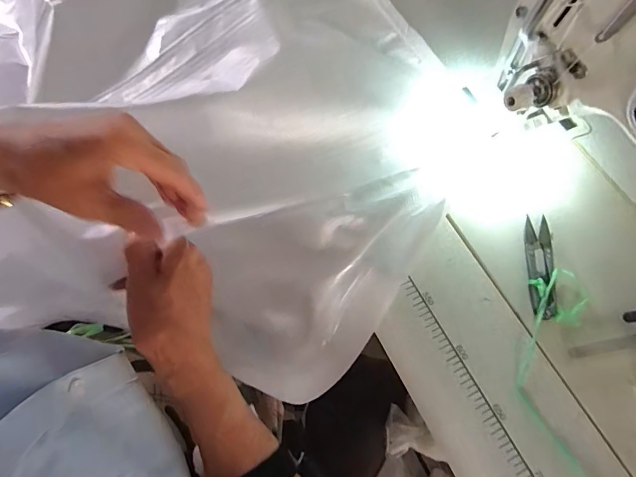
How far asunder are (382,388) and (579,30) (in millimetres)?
410

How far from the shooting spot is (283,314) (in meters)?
0.435

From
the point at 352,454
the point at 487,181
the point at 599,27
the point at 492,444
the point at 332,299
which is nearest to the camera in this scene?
the point at 599,27

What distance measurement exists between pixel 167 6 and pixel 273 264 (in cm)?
30.3

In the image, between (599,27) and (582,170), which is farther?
(582,170)

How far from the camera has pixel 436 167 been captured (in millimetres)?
400

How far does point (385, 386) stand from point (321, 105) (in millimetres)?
352

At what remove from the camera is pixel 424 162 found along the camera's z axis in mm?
396

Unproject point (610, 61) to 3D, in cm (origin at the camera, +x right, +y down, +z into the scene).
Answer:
(17.9, -11.0, 26.1)

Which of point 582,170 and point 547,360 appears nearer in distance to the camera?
point 547,360

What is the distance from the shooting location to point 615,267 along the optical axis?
0.383 m

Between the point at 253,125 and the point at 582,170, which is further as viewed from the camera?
the point at 582,170

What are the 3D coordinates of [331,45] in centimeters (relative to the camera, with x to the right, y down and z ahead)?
(1.2, -19.4, 39.6)

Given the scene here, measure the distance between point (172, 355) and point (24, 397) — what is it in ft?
0.276

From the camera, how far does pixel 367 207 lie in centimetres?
36.8

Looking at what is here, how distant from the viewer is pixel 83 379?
23.2cm

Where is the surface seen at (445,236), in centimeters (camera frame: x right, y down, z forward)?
(11.5, -0.2, 37.1)

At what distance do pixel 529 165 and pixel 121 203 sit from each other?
0.386m

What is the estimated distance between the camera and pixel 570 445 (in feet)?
1.032

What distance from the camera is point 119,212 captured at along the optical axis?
236mm

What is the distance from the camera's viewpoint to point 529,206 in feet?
1.331

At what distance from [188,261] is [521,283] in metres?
0.295

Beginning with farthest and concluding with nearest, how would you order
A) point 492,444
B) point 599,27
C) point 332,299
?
point 332,299, point 492,444, point 599,27
